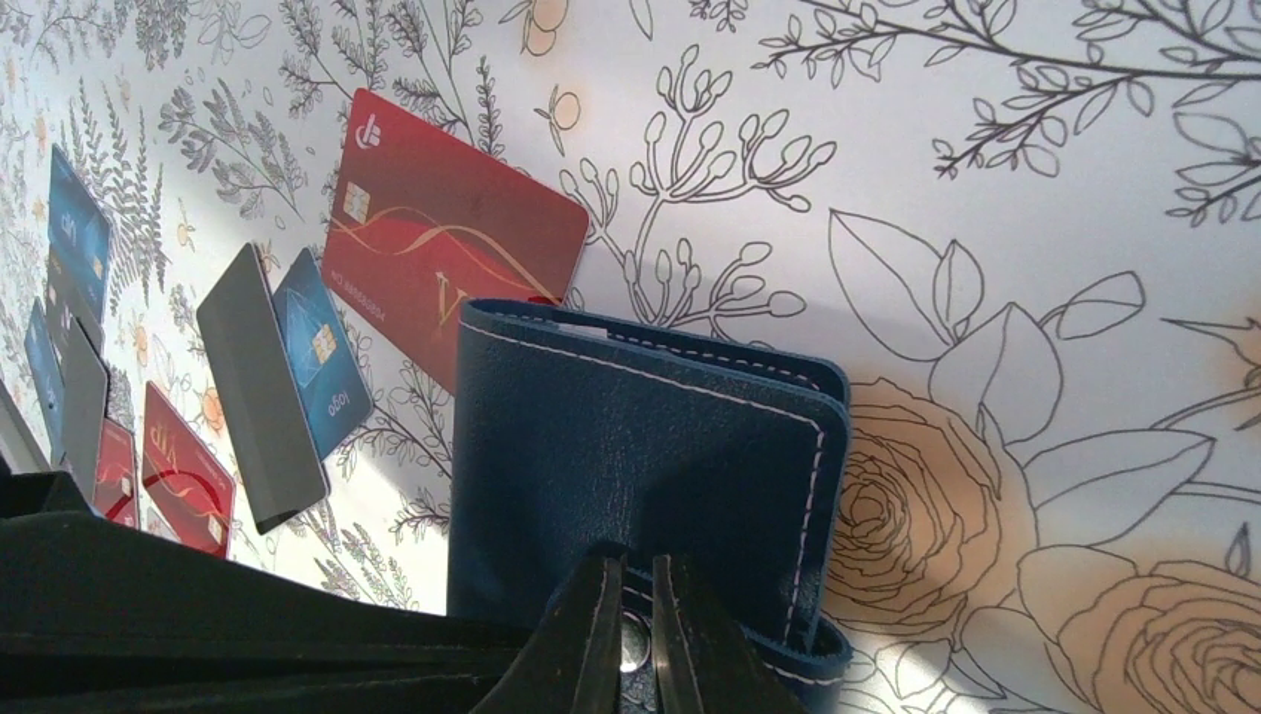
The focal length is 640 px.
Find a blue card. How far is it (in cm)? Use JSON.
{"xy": [321, 365], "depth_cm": 18.4}
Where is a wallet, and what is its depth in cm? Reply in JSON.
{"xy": [655, 439], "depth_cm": 9.6}
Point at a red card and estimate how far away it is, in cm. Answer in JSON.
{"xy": [452, 231], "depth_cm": 14.4}
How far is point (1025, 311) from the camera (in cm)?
8.1
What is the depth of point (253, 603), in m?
0.092
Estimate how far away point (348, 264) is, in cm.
17.0
